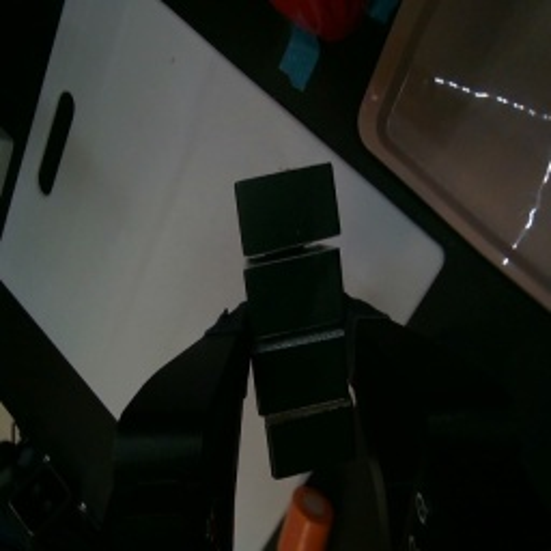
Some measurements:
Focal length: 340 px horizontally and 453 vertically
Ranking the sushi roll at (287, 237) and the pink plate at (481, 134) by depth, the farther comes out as the pink plate.
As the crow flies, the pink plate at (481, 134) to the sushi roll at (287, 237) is 0.18 m.
